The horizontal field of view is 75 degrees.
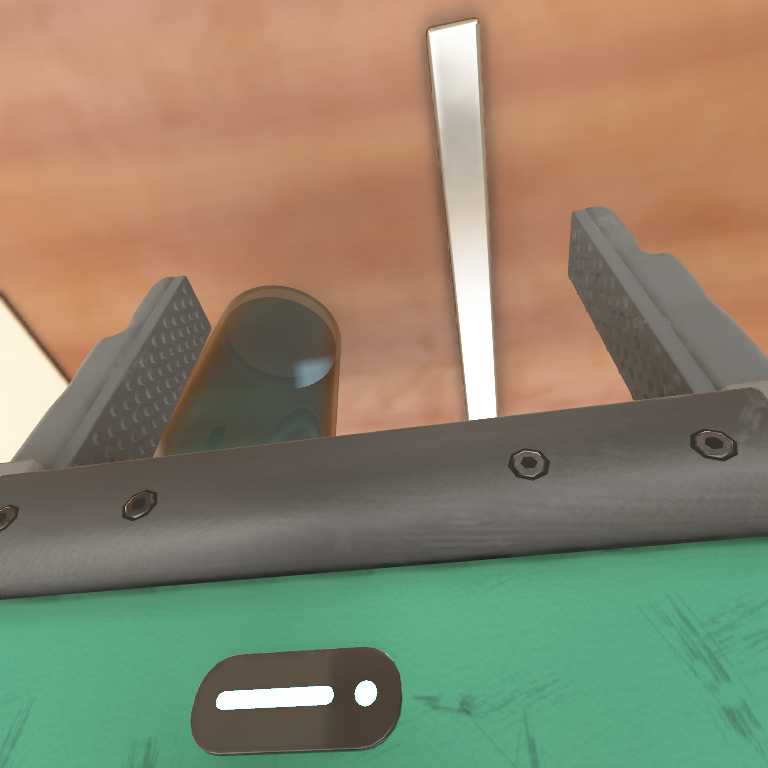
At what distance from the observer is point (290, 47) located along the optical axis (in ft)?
0.57

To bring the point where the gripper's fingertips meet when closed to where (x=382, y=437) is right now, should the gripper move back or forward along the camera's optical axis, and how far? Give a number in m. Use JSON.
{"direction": "back", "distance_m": 0.082}

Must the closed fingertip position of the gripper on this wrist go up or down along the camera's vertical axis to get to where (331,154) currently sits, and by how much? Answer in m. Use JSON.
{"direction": "up", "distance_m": 0.057}

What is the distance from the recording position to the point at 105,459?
105 mm

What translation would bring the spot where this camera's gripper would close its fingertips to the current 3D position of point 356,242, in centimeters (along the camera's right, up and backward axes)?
(-1.0, 2.9, -7.1)

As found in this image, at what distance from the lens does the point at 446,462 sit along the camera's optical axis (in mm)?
63

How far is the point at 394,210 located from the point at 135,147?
0.10m

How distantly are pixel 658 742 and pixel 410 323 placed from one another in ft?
0.71

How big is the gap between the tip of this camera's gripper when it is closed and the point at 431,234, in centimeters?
7.8

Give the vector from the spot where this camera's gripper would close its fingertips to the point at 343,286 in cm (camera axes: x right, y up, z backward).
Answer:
(-1.7, 1.3, -8.5)

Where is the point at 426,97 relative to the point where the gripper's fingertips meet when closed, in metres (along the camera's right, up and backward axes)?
(0.018, 0.072, -0.033)

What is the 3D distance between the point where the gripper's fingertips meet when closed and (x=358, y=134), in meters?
0.08

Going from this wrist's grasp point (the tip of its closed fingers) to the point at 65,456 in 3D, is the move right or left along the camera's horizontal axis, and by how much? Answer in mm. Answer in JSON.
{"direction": "left", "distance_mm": 59}

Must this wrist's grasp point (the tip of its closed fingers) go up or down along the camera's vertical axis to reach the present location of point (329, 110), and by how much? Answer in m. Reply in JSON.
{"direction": "up", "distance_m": 0.069}

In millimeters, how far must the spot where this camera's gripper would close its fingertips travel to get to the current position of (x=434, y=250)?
81

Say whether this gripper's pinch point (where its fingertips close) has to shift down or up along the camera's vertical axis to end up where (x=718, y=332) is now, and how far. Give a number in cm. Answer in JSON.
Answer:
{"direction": "down", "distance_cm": 2.3}

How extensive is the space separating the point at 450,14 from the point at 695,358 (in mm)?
147

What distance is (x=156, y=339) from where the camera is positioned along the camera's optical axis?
0.421 ft

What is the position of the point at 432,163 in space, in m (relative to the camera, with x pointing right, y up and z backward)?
(0.019, 0.087, -0.198)

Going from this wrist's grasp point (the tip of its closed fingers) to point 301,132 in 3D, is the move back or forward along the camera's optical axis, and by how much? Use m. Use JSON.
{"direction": "forward", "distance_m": 0.042}
